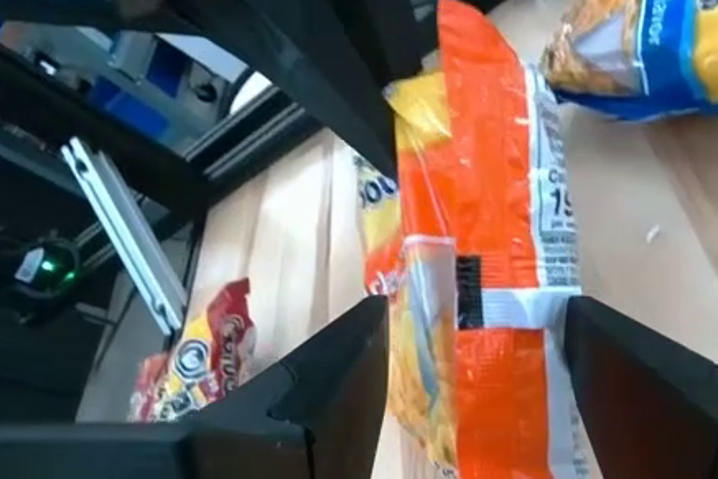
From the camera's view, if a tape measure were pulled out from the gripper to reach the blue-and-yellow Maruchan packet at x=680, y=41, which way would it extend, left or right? right
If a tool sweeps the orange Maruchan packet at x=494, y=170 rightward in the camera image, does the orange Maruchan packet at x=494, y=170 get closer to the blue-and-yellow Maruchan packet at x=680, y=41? yes
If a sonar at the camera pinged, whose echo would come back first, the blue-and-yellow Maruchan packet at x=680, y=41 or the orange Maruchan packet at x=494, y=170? the orange Maruchan packet
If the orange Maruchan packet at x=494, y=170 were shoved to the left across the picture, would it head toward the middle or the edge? the middle
